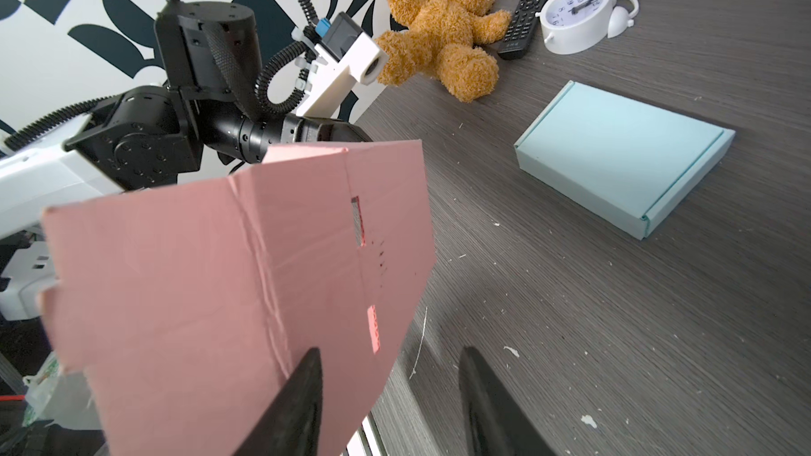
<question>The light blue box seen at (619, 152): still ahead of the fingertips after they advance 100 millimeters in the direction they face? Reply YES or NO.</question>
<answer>YES</answer>
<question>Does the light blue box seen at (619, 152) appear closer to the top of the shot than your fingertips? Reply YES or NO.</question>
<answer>YES.</answer>
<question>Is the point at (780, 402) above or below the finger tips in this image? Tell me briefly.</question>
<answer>The point at (780, 402) appears below the finger tips in the image.</answer>
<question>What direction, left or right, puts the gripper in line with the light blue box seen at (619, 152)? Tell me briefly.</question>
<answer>For the light blue box seen at (619, 152), it's right.</answer>
